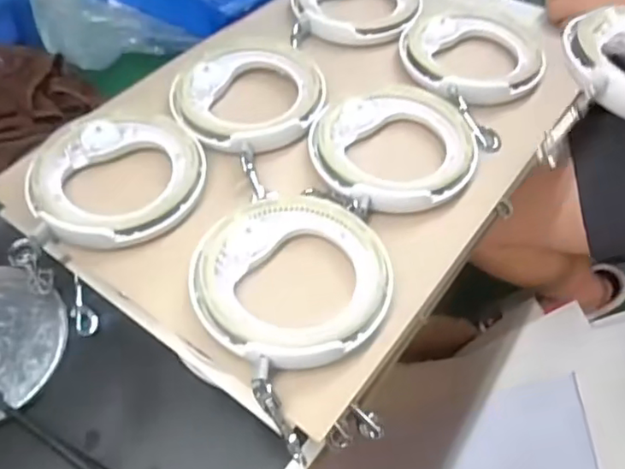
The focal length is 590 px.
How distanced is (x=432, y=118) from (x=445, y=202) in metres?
0.080

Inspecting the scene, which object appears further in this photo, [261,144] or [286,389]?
[261,144]

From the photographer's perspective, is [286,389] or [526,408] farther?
[526,408]

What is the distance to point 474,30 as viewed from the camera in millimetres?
577

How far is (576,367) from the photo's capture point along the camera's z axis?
0.817m

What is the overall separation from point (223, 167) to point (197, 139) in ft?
0.102

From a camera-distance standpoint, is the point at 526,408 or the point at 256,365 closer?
the point at 256,365

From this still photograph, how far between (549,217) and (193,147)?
499 millimetres

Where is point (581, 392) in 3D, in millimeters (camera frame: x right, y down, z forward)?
(366, 215, 802)

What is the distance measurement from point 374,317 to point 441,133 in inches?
7.34

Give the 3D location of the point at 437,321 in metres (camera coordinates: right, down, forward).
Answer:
(0.208, 0.144, 0.979)

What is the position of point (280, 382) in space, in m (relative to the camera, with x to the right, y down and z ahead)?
(-0.020, 0.092, 0.365)

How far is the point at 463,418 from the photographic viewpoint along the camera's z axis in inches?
35.14

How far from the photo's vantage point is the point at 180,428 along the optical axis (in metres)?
0.406

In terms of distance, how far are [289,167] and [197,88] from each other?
11.5cm

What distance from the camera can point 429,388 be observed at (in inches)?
36.35

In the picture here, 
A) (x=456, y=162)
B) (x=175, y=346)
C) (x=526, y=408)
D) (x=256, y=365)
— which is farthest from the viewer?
(x=526, y=408)

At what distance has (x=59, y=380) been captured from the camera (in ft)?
1.381

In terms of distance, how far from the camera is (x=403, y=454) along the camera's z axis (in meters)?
0.907

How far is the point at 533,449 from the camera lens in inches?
32.17

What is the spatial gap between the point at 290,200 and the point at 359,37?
0.744 feet

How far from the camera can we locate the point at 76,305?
0.451m

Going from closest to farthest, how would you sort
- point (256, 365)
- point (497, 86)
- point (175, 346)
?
1. point (256, 365)
2. point (175, 346)
3. point (497, 86)
